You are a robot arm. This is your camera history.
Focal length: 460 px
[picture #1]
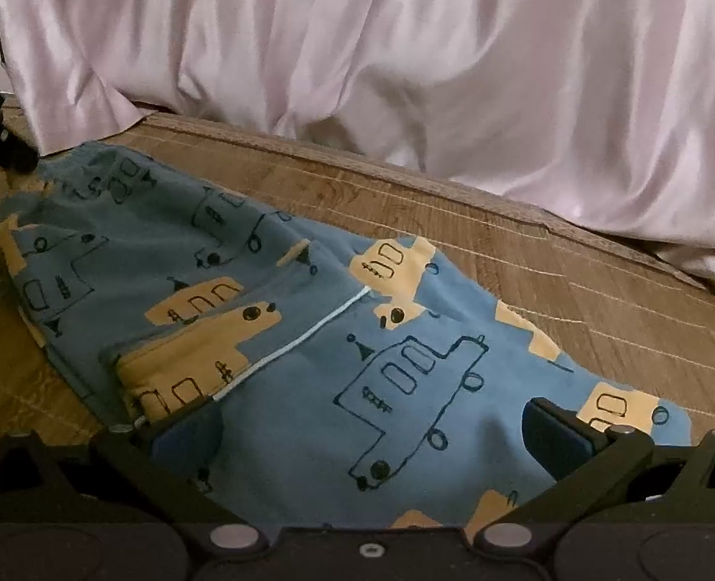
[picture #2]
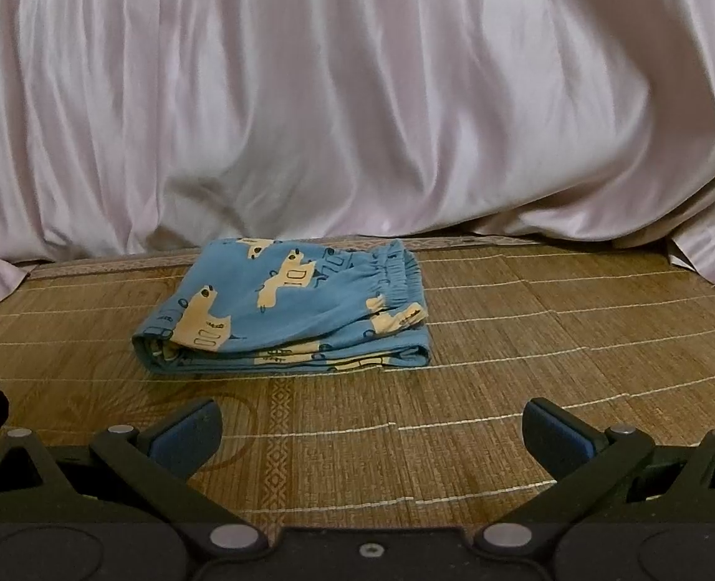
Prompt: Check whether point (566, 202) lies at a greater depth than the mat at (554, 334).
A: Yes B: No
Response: A

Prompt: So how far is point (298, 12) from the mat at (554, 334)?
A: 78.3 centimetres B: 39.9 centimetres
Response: B

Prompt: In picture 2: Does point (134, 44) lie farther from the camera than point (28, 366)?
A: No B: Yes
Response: B

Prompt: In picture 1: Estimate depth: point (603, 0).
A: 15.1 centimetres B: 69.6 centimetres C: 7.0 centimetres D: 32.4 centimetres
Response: D

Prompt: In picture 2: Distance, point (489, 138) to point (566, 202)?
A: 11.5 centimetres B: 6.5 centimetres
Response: A

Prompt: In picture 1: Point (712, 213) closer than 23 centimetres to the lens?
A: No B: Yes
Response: A

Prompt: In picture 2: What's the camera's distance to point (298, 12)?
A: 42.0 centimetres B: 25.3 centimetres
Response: A

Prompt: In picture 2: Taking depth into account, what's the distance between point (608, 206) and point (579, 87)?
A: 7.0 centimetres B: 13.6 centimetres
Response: B

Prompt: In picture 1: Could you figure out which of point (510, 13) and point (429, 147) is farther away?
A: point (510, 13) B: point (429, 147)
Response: B

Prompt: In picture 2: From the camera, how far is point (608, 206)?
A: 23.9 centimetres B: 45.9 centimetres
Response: B

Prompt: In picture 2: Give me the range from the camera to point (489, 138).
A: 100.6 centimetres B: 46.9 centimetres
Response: B

